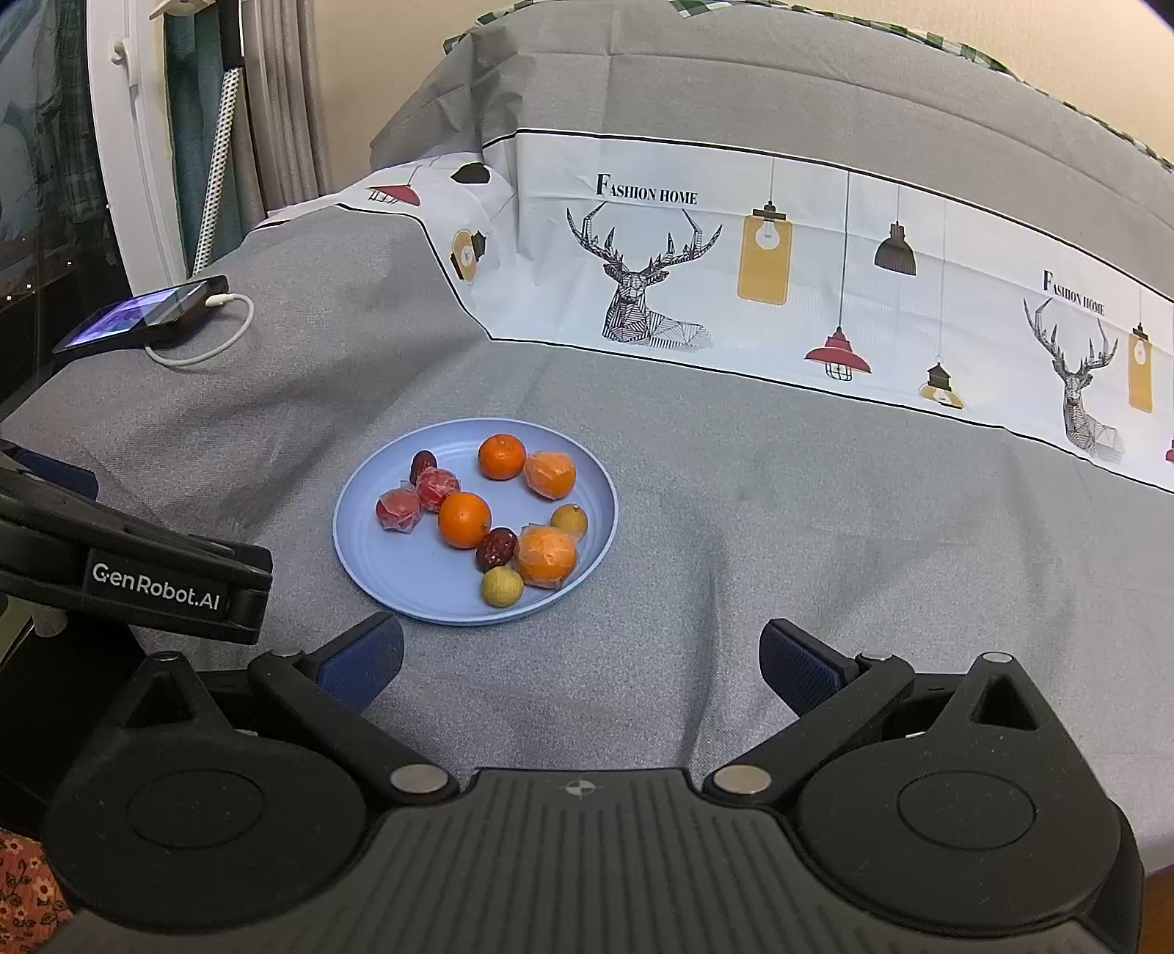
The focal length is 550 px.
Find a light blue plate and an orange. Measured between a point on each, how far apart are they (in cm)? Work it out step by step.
Light blue plate: pixel (413, 574), depth ≈ 35.1 cm
Orange: pixel (462, 518), depth ≈ 35.4 cm
Gap across the image ≈ 5.1 cm
Depth gap = 35.4 - 35.1 = 0.3 cm
Straight-line distance = sqrt(gap across the image^2 + depth gap^2) = sqrt(5.1^2 + 0.3^2) = 5.1 cm
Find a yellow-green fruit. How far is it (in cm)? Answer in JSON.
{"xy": [503, 584], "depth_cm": 32.7}
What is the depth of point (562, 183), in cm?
62.3
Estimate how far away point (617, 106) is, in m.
0.578
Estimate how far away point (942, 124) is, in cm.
47.9
